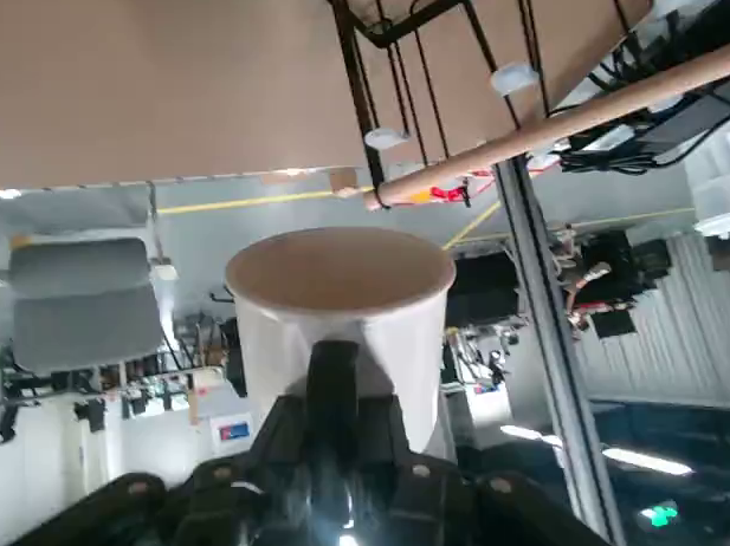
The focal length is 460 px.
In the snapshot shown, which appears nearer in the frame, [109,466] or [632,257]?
[632,257]

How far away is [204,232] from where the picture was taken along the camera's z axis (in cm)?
312.7

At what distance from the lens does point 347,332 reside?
13.3 cm

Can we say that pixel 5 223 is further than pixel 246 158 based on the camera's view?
Yes

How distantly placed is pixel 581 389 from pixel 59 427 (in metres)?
7.095

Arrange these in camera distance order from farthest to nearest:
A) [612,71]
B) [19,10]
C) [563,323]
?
[563,323] > [612,71] > [19,10]

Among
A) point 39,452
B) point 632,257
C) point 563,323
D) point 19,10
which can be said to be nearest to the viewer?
point 19,10

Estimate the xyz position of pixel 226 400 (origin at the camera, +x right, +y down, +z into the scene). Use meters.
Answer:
(-1.862, 1.713, 6.144)

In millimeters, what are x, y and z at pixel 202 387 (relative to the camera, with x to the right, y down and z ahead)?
(-2115, 1491, 5958)

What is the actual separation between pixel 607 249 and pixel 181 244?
14.864 ft

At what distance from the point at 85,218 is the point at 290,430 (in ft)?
5.233

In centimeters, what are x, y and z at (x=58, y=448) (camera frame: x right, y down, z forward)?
(-398.6, 228.8, 590.7)

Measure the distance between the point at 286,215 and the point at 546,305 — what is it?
8.593 ft

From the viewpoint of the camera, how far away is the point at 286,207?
2969 mm

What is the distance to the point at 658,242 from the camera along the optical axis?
18.028 feet

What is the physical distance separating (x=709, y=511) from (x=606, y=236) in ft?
9.849

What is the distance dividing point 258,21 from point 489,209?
347.8 cm

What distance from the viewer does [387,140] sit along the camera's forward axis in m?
0.265

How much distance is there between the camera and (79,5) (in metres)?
0.323

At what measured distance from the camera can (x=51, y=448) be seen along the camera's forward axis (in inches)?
231.47

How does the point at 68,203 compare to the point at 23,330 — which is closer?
the point at 68,203

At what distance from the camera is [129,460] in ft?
20.147

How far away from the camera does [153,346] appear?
1565mm
